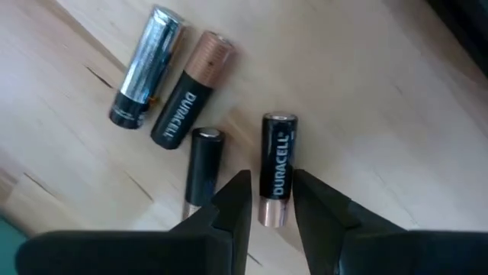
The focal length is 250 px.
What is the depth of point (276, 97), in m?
0.095
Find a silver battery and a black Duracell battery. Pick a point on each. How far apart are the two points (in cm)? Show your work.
Silver battery: pixel (146, 67), depth ≈ 8.8 cm
Black Duracell battery: pixel (276, 164), depth ≈ 9.6 cm
Gap in the image plane ≈ 5.9 cm
Depth gap = 9.6 − 8.8 = 0.8 cm
Straight-line distance = √(gap in the image plane² + depth gap²) = √(5.9² + 0.8²) = 6.0 cm
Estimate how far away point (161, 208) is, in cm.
12.5
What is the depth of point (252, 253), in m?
0.125
